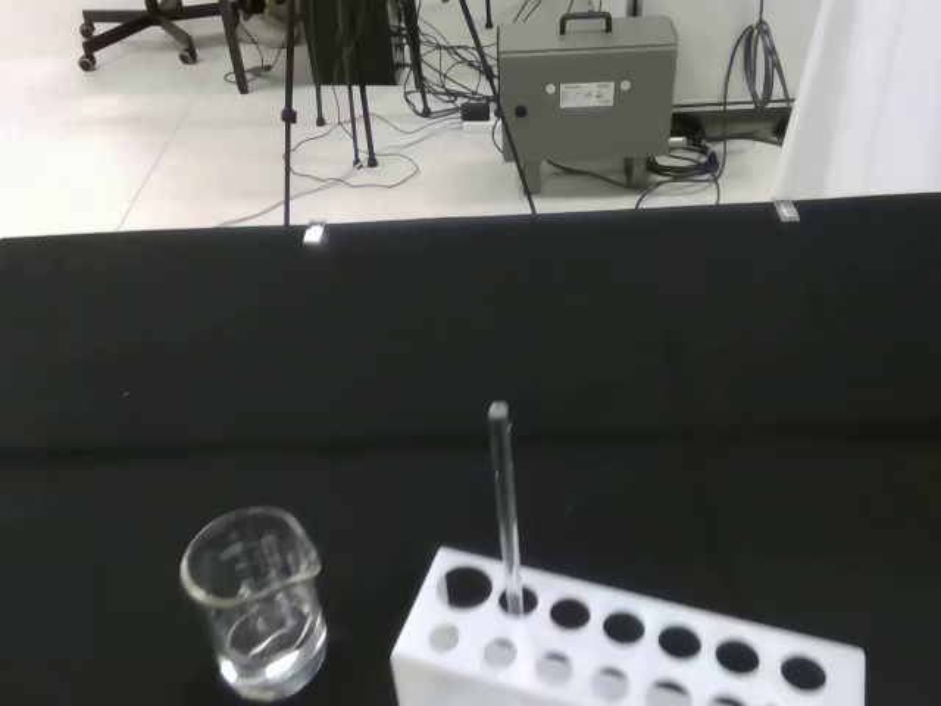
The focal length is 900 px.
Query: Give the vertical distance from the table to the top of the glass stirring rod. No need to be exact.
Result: It reaches 25cm.
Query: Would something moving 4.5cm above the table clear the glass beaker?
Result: No
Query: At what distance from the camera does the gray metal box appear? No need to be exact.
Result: Roughly 228cm.
